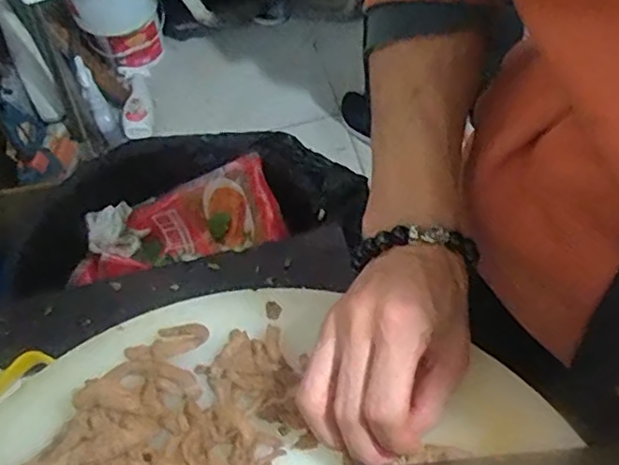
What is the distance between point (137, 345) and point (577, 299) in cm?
27.1

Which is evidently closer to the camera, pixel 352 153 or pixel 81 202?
pixel 81 202

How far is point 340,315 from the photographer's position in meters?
0.335

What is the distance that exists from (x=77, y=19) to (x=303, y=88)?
2.024 feet

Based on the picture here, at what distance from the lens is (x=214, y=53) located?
1867 mm

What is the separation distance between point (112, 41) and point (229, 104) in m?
0.351

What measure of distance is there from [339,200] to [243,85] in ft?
3.517

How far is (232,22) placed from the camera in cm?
189.8

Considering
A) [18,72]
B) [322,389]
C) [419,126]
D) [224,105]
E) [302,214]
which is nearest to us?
[322,389]

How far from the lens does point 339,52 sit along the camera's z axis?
5.937 ft

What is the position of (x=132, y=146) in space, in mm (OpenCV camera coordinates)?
(-260, -126, 925)

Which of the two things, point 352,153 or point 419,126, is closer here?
point 419,126

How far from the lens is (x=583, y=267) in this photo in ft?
1.165

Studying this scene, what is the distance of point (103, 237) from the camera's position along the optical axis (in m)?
0.906

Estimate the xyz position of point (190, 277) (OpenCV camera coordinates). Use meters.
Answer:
(-0.144, 0.054, 0.763)

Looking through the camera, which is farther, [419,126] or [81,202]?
[81,202]

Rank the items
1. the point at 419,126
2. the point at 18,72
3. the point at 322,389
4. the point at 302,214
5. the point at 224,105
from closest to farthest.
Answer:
1. the point at 322,389
2. the point at 419,126
3. the point at 302,214
4. the point at 18,72
5. the point at 224,105

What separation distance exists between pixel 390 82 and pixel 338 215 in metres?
0.450

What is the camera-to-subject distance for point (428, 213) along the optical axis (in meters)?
0.380

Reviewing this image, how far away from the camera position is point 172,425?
1.195ft

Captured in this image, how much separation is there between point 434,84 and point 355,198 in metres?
0.479

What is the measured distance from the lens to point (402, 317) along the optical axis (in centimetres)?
31.2

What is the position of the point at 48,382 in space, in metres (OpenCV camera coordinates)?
(-0.163, 0.093, 0.394)
